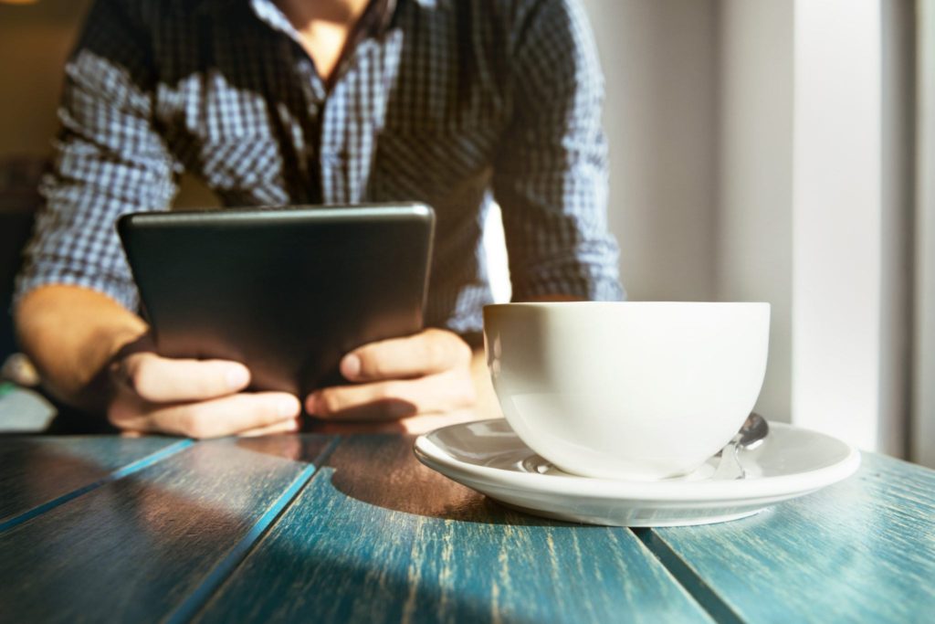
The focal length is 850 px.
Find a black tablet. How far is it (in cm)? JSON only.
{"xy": [279, 285], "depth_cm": 47.7}
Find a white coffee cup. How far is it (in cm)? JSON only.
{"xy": [626, 380], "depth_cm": 28.5}
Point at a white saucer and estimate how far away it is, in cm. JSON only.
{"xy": [635, 501], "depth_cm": 25.1}
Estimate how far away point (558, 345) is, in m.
0.29
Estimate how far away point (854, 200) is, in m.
0.61
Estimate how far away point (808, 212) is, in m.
0.65
